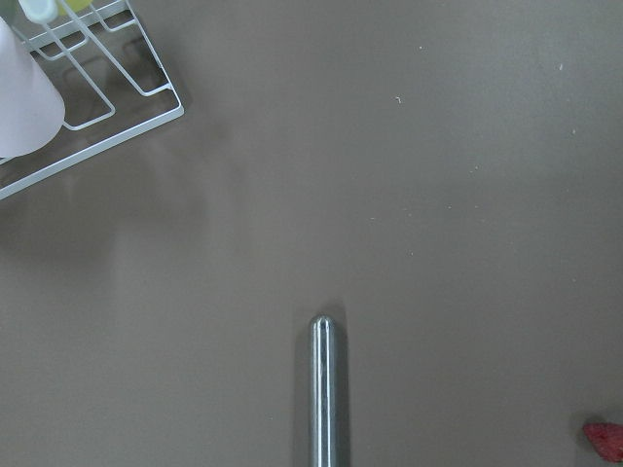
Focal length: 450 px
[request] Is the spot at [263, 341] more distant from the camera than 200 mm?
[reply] Yes.
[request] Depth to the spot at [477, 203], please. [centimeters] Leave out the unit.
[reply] 43.1
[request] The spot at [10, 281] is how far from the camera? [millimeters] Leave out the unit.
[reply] 397
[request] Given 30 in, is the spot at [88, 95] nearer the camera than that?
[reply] Yes.
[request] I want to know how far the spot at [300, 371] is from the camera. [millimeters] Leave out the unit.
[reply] 393
